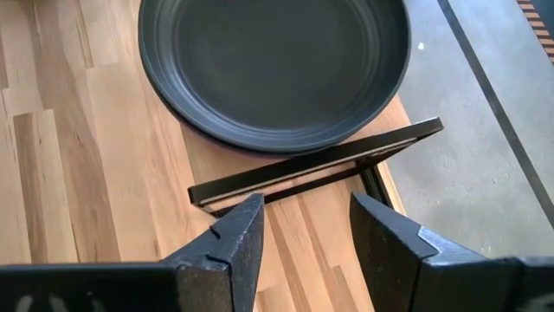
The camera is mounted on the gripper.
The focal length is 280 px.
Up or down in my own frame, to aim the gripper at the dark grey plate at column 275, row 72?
up

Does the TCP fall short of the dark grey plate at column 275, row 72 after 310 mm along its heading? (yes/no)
no

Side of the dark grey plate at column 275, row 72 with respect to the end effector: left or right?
left

